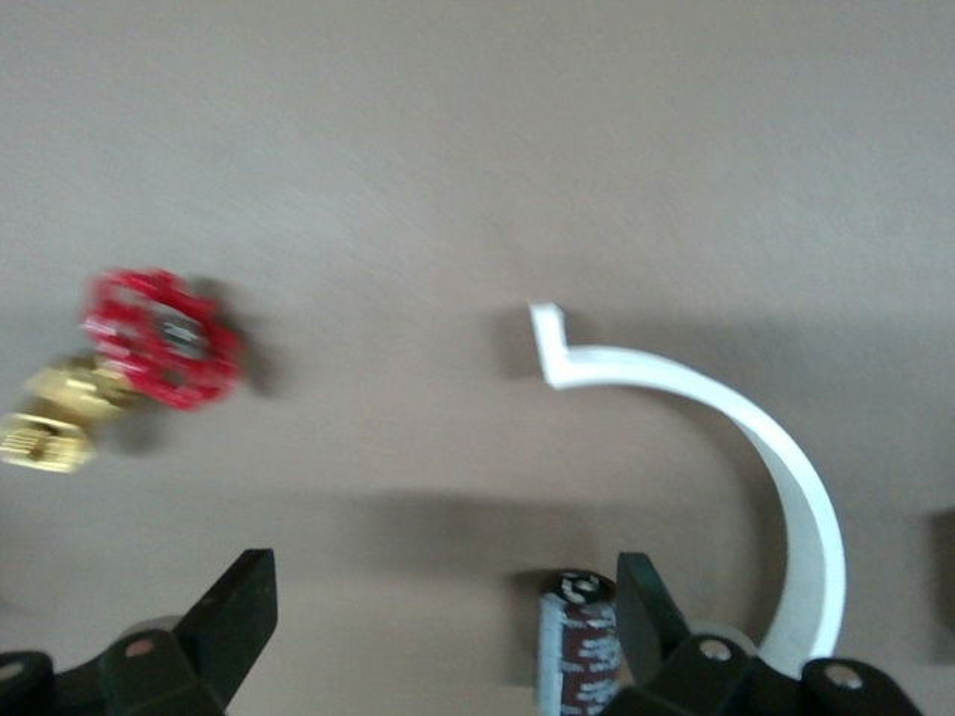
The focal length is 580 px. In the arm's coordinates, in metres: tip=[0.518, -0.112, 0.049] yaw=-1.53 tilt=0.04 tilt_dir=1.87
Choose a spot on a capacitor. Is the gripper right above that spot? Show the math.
Capacitor: at (578, 645)
Spot straight below the gripper: (460, 511)
Offset right in the picture ≈ 0.042 m
Offset up in the picture ≈ -0.037 m
Picture right, in the arm's axes = (cos(yaw), sin(yaw)) = (cos(-1.53), sin(-1.53)) = (0.041, -0.999)
Picture up, in the arm's axes = (-sin(yaw), cos(yaw)) = (0.999, 0.041)
Move = offset right · picture right + offset up · picture up = 0.042 · (0.041, -0.999) + (-0.037) · (0.999, 0.041) = (-0.035, -0.043) m
New position = tip + move = (0.518, -0.112) + (-0.035, -0.043) = (0.483, -0.155) m
Length of the move = √((-0.035)² + (-0.043)²) = 0.055 m
Lined up (within 0.02 m)? 0.055 ≥ 0.02, so no
